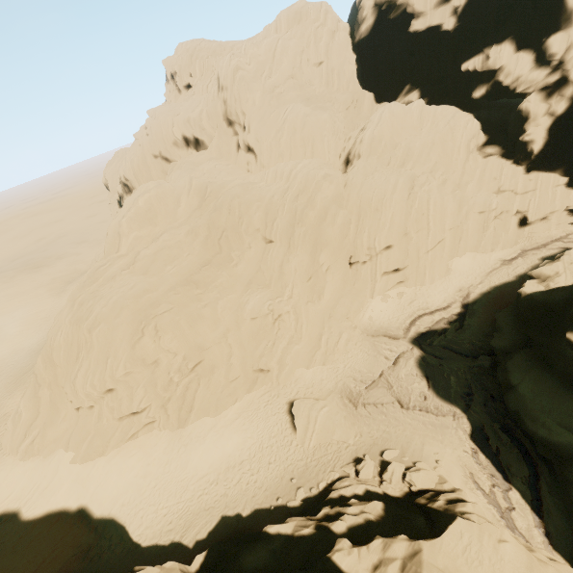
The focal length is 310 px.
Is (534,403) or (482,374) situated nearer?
(534,403)

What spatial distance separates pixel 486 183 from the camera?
1349 inches

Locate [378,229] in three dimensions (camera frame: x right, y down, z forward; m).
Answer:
(8.89, -5.41, 29.58)

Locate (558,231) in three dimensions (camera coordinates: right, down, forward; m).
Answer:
(28.86, -5.79, 32.47)

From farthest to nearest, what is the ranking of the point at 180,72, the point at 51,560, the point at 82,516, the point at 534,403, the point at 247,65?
the point at 180,72 > the point at 247,65 > the point at 82,516 > the point at 51,560 > the point at 534,403

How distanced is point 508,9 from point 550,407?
128 feet

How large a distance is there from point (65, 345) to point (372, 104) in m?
48.0

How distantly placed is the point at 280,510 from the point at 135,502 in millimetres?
10813

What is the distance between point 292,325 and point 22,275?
55.4m

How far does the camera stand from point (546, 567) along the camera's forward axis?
9.43 m

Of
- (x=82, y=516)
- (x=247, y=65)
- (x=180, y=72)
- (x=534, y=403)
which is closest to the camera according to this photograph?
(x=534, y=403)

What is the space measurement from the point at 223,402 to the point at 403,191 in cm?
2500

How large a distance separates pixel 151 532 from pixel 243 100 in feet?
140

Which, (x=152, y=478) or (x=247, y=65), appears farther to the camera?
(x=247, y=65)

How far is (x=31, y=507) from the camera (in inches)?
853

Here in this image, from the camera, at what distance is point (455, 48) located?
36.6 m

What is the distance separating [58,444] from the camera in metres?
23.6

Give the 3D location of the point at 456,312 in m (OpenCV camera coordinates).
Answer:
(15.70, 2.42, 28.06)

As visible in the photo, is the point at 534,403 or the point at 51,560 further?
the point at 51,560

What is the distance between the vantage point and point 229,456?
74.2 ft

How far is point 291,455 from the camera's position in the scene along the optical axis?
2133cm

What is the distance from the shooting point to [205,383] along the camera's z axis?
995 inches

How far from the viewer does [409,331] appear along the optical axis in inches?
1074
